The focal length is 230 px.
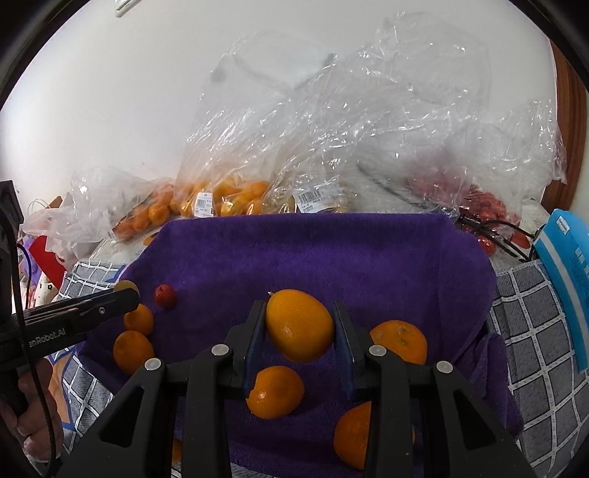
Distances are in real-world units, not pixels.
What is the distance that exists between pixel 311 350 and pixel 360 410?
4.4cm

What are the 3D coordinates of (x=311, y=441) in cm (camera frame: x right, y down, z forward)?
(0.7, 11.4, 9.9)

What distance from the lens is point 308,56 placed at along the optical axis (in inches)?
8.94

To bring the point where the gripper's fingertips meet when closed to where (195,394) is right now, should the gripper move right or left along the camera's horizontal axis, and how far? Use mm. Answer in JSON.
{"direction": "left", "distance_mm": 32}

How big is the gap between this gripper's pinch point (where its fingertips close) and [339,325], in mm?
36

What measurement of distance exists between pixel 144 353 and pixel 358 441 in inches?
6.52

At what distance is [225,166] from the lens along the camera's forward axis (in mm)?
286

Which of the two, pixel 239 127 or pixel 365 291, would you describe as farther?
pixel 239 127

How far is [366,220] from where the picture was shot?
0.20 meters

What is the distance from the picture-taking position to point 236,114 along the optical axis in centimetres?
24.7

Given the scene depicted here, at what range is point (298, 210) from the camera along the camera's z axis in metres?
0.24

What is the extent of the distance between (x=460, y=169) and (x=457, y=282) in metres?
0.10

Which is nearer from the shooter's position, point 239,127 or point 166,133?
point 239,127

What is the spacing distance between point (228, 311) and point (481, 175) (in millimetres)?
341

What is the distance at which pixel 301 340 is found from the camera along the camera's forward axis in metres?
0.09

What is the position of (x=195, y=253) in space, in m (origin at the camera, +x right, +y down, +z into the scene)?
(-0.119, 0.004, 0.241)

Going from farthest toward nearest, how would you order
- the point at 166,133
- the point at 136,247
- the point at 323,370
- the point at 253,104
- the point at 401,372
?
1. the point at 166,133
2. the point at 136,247
3. the point at 253,104
4. the point at 323,370
5. the point at 401,372

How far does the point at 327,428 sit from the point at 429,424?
7.9 centimetres

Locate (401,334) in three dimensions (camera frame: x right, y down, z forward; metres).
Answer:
(0.059, 0.049, 0.116)

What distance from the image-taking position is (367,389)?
2.50 inches

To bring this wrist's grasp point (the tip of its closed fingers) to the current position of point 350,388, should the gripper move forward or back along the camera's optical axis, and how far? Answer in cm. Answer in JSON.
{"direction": "back", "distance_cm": 6.3}

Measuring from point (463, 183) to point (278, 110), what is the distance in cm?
22.9

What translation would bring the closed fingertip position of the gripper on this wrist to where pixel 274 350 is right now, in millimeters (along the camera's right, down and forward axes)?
(-19, 36, 22)

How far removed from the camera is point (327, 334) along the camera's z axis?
0.10 m

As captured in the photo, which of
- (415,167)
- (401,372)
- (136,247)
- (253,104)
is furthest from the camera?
(136,247)

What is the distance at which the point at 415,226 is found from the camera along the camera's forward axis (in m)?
0.19

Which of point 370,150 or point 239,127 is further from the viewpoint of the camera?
point 239,127
